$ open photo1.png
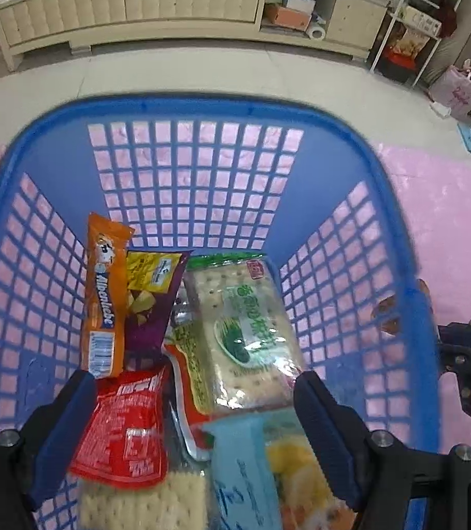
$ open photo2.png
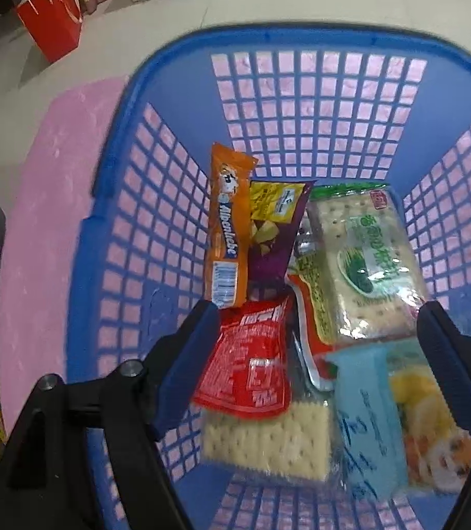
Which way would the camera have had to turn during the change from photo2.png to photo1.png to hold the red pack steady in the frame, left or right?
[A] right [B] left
B
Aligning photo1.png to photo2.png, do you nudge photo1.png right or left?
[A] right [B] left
A
